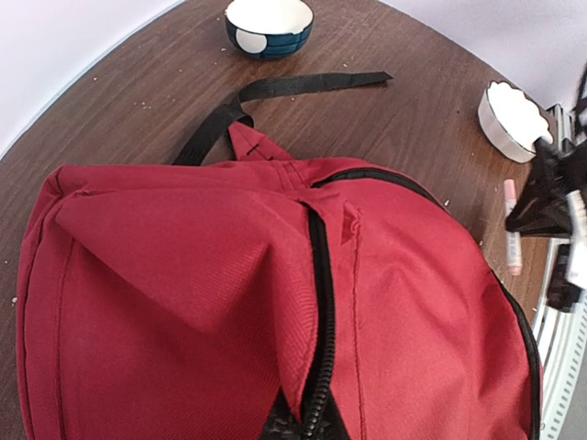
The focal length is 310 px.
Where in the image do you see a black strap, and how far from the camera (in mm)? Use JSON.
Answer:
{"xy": [303, 87], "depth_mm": 359}

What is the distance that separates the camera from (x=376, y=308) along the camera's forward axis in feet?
0.61

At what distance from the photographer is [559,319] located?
0.30 meters

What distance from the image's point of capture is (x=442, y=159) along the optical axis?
35.8 cm

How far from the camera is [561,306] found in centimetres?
17.2

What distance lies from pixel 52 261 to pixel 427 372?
26.3 cm

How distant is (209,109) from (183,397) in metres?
0.30

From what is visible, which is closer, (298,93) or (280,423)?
(280,423)

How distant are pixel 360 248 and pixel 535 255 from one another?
12.27 inches

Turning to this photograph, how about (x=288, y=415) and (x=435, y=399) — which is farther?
(x=435, y=399)

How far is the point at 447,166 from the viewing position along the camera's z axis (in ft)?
1.16

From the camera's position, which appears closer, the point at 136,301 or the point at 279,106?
the point at 136,301

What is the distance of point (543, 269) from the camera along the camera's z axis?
1.077ft

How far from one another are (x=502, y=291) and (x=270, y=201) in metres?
0.22

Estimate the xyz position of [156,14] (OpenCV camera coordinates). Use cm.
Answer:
(-24.3, -36.0, 39.2)

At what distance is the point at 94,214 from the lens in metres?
0.15

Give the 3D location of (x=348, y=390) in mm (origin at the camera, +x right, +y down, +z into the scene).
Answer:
(28, 95, 162)

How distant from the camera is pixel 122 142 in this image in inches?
12.04
